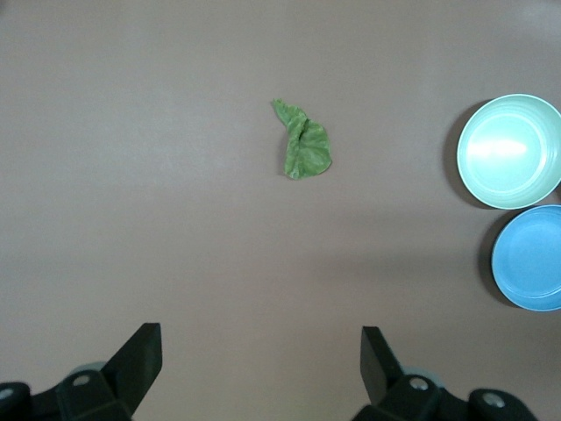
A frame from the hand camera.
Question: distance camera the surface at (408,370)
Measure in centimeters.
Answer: 65.9 cm

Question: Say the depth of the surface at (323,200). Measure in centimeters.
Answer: 62.2 cm

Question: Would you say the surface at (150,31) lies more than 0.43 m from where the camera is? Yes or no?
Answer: Yes

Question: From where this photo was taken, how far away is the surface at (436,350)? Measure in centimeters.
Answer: 65.4 cm

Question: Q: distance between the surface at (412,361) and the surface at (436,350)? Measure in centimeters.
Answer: 5.2 cm

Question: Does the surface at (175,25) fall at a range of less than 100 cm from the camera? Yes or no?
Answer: Yes

